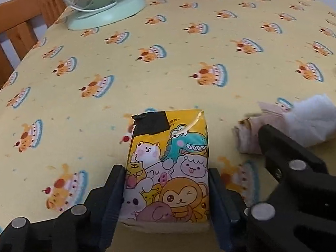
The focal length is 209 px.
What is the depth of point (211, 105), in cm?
17.3
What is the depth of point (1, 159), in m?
0.159
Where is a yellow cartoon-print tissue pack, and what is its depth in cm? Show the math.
Location: (169, 169)
Opposite edges: (126, 169), (208, 169)
Size in pixels = 208 − 126 = 82 px
Actual size ≈ 4.5 cm
Distance = focal length × actual size ÷ size in pixels = 209 × 4.5 ÷ 82 = 11.5 cm
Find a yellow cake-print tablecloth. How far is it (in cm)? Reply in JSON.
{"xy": [195, 43], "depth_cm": 24.9}
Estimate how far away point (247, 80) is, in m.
0.189
